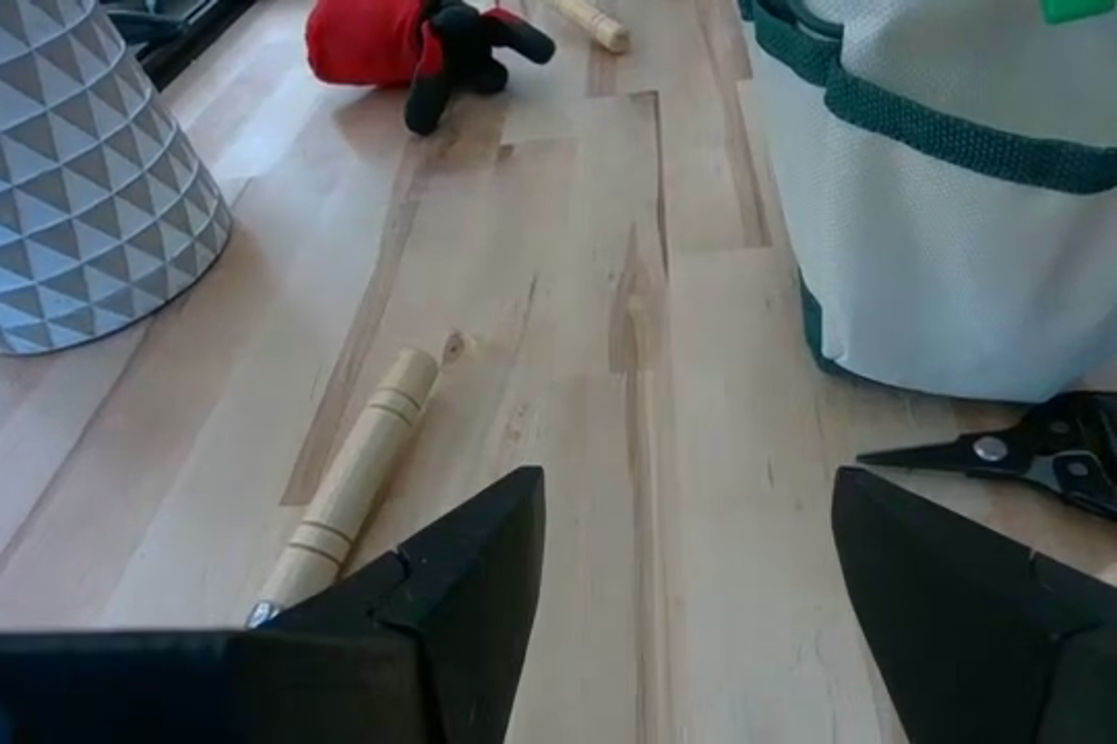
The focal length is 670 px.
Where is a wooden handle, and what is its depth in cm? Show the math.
Pixel: (323, 538)
Edges: (322, 481), (372, 507)
Size in pixels = √((372 - 322)² + (507 - 481)²) = 56 px
Actual size ≈ 1.6 cm
Depth = focal length · actual size / size in pixels = 670 · 1.6 / 56 = 19.1 cm
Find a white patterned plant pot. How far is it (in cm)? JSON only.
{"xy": [94, 205], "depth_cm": 26.4}
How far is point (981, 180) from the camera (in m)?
0.139
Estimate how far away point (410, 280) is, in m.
0.292
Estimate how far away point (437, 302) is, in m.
0.280
